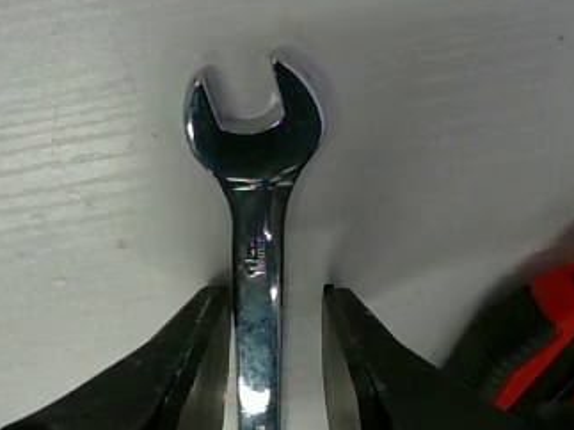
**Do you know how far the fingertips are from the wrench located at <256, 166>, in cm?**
It measures 3cm.

